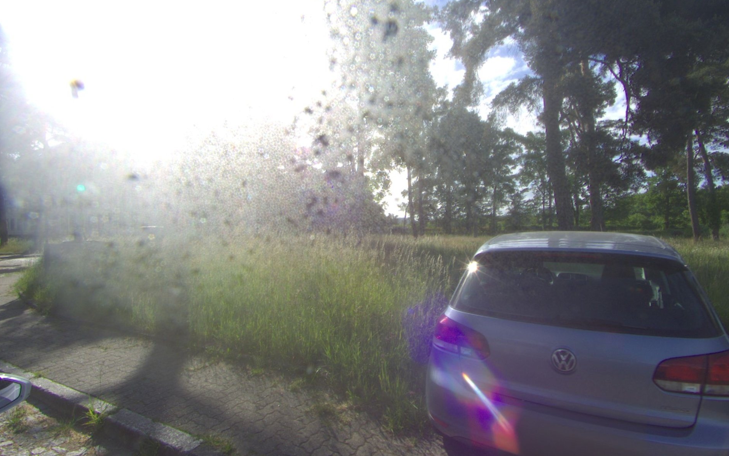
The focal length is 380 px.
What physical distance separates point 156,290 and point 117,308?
63 centimetres

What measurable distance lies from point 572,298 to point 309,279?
129 inches

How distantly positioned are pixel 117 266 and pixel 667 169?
1036 cm

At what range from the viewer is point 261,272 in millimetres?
5512

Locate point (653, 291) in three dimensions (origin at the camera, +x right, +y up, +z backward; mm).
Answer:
(1541, -325, -2006)

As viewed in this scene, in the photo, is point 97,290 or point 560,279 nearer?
point 560,279

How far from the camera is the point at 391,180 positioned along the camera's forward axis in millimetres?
22296

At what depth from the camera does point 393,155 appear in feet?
65.6

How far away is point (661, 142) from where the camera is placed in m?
7.33

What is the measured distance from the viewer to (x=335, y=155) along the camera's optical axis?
19768mm

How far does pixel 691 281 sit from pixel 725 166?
5141cm

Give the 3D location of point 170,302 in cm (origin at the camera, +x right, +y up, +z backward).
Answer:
(-296, -109, -575)

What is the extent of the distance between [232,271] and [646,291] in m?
5.03

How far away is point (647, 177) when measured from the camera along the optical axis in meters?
6.62

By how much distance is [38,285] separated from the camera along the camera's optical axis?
8004 millimetres

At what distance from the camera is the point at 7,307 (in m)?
7.36

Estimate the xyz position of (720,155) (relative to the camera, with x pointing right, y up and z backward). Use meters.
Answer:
(37.62, 7.39, -39.93)

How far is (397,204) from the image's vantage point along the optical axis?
170ft

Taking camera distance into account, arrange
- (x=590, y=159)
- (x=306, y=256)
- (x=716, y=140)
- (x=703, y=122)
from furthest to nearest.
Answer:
(x=716, y=140)
(x=590, y=159)
(x=703, y=122)
(x=306, y=256)

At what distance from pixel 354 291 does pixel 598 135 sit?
8.90m

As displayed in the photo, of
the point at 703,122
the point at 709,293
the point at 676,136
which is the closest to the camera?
the point at 709,293

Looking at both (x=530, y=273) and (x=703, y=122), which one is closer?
(x=530, y=273)
